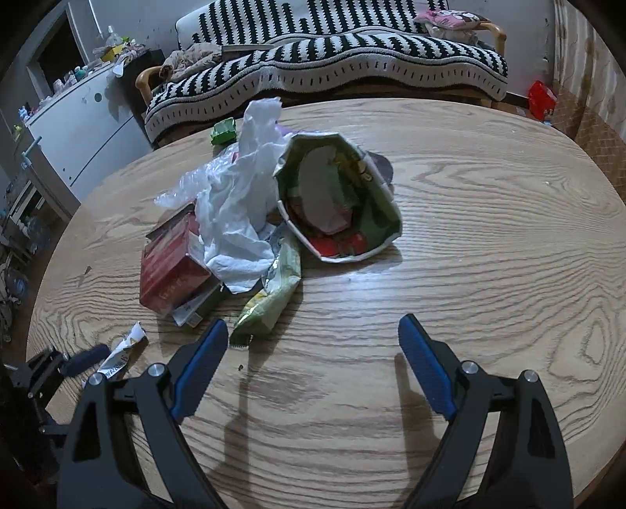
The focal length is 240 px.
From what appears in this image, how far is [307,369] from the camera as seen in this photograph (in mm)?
127

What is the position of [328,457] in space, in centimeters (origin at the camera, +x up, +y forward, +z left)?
(-10.9, 9.6, -0.7)

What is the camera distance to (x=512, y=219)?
154 mm

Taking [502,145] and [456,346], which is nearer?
[456,346]

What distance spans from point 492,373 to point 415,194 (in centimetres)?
14.9

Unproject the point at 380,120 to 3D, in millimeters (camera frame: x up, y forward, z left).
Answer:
(173, 262, -84)

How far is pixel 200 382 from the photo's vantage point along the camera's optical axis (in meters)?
0.077

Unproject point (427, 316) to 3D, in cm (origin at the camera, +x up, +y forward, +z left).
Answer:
(-3.6, 13.1, -6.8)

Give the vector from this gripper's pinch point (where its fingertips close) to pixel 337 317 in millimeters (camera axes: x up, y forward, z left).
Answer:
(0, 12, -13)

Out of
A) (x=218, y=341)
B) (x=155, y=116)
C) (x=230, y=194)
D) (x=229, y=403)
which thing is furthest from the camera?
(x=155, y=116)

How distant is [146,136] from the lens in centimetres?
122.0

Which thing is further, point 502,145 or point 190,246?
point 502,145

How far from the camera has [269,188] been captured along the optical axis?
147mm

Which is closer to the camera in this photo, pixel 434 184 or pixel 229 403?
pixel 229 403

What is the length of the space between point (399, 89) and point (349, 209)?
86.3 cm

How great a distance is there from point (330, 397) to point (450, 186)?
0.193 metres

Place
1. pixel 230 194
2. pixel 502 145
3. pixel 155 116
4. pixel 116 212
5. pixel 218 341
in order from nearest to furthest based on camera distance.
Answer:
1. pixel 218 341
2. pixel 230 194
3. pixel 502 145
4. pixel 116 212
5. pixel 155 116

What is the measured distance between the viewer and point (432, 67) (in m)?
0.596

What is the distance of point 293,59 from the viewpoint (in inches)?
25.13

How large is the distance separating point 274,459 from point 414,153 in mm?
279

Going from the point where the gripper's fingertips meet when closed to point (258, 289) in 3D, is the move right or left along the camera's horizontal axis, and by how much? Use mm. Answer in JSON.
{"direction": "left", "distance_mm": 39}

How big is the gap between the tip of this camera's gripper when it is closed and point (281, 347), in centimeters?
2.9

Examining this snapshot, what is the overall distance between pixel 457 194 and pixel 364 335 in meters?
0.145

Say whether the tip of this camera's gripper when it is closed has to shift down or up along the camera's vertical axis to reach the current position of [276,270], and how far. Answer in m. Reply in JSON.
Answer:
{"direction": "up", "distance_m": 0.028}

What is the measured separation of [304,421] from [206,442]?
6.9 centimetres

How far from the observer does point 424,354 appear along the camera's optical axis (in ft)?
0.268

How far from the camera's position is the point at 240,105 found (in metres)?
0.763
